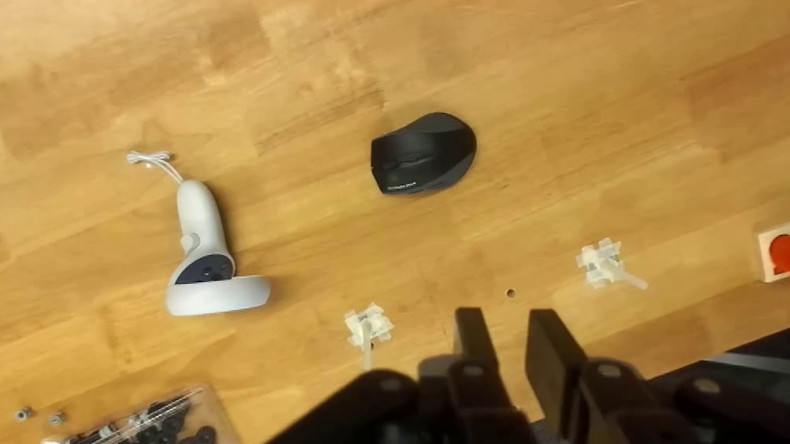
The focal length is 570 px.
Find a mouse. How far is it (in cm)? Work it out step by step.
Location: (425, 153)
Edges: (376, 179), (474, 133)
Size in the image = sqrt((474 - 376)**2 + (179 - 133)**2) = 108 px
Actual size ~ 10.5 cm
Depth = focal length * actual size / size in the image = 570 * 10.5 / 108 = 55.4 cm
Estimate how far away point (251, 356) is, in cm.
61.0
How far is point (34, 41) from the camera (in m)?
0.53
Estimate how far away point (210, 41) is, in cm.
53.2
